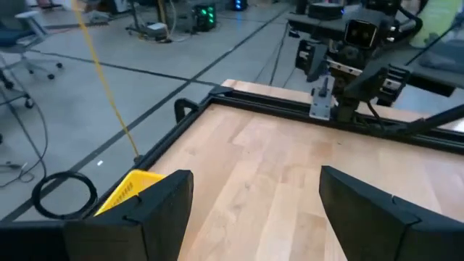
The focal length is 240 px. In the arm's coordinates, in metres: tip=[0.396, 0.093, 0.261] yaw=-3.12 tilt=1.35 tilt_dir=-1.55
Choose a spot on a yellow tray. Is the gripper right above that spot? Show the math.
Yellow tray: pixel (139, 180)
Spot straight below the gripper: below the image
Error right in the image ≈ -0.167 m
Error up in the image ≈ 0.206 m
Image right, in the arm's axes = (cos(yaw), sin(yaw)) = (cos(-3.12), sin(-3.12)) = (-1.000, -0.022)
Image up, in the arm's axes = (-sin(yaw), cos(yaw)) = (0.022, -1.000)
Move = error right × image right + error up × image up = -0.167 × (-1.000, -0.022) + 0.206 × (0.022, -1.000) = (0.172, -0.202) m
Target = tip + move = (0.396, 0.093) + (0.172, -0.202) = (0.568, -0.109) m
Distance to move = √(0.172² + (-0.202)²) = 0.265 m
Lined up (within 0.02 m)? 0.265 ≥ 0.02, so no
